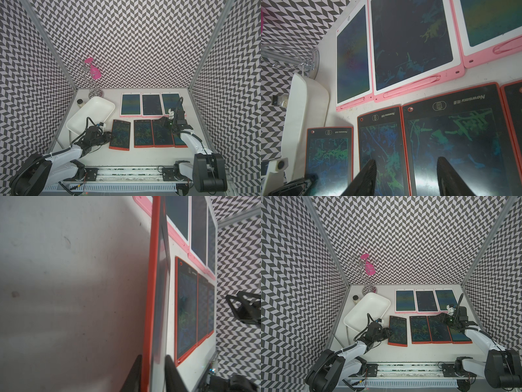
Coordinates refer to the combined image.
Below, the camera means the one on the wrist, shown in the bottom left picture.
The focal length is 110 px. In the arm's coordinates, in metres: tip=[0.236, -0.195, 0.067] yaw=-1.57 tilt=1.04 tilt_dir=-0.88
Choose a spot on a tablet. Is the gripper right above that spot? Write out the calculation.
Tablet: at (155, 297)
Spot straight below the gripper: (108, 347)
Gap right in the picture ≈ -0.017 m (measured parallel to the ground, though from here the point appears right of the landing spot)
Gap up in the picture ≈ 0.047 m
Picture right, in the arm's axes = (cos(yaw), sin(yaw)) = (cos(-1.57), sin(-1.57)) = (0.001, -1.000)
Picture up, in the arm's axes = (-sin(yaw), cos(yaw)) = (1.000, 0.001)
Move = gap right × picture right + gap up × picture up = -0.017 × (0.001, -1.000) + 0.047 × (1.000, 0.001) = (0.047, 0.017) m
Goal = tip + move = (0.236, -0.195) + (0.047, 0.017) = (0.283, -0.178) m
Distance to move = √(0.047² + 0.017²) = 0.050 m
Lined up (within 0.02 m)? 0.050 ≥ 0.02, so no
